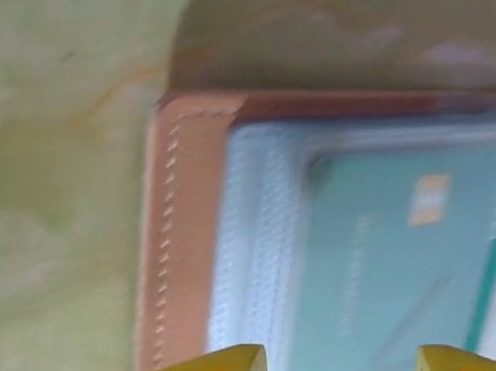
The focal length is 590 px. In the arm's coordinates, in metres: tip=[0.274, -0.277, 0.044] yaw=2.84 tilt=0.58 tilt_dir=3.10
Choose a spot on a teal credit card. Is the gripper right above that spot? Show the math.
Teal credit card: pixel (396, 277)
Spot straight below the gripper: (291, 285)
Gap right in the picture ≈ 0.023 m
Gap up in the picture ≈ -0.004 m
Picture right, in the arm's axes = (cos(yaw), sin(yaw)) = (cos(2.84), sin(2.84)) = (-0.955, 0.297)
Picture up, in the arm's axes = (-sin(yaw), cos(yaw)) = (-0.297, -0.955)
Move = gap right × picture right + gap up × picture up = 0.023 × (-0.955, 0.297) + (-0.004) × (-0.297, -0.955) = (-0.021, 0.011) m
Target = tip + move = (0.274, -0.277) + (-0.021, 0.011) = (0.253, -0.266) m
Distance to move = √((-0.021)² + 0.011²) = 0.024 m
Lined up (within 0.02 m)? 0.024 ≥ 0.02, so no
